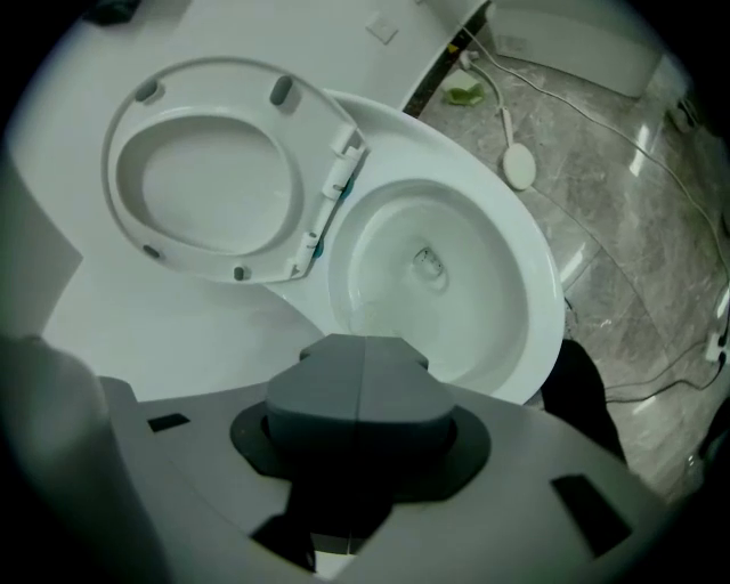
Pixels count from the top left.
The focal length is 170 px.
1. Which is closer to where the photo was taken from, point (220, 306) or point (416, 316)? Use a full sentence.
Between point (416, 316) and point (220, 306), the nearer to the camera turns out to be point (416, 316).
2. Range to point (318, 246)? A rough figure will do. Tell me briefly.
In camera coordinates, point (318, 246) has a depth of 0.35 metres.
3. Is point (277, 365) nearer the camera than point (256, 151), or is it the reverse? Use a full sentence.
Weighing point (277, 365) against point (256, 151) for camera distance, the nearer is point (256, 151).
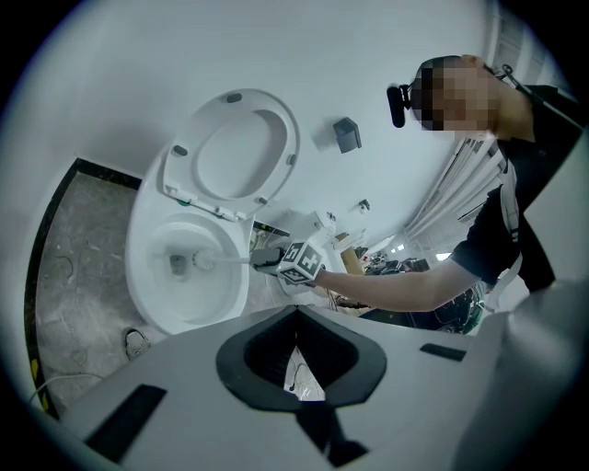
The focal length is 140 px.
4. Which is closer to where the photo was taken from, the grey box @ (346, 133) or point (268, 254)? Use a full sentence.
Between point (268, 254) and the grey box @ (346, 133), the nearer to the camera turns out to be point (268, 254).
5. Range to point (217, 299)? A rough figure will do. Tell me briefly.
In camera coordinates, point (217, 299) has a depth of 0.43 metres.
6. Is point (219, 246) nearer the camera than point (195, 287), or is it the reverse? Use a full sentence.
Weighing point (219, 246) against point (195, 287) for camera distance, the nearer is point (195, 287).
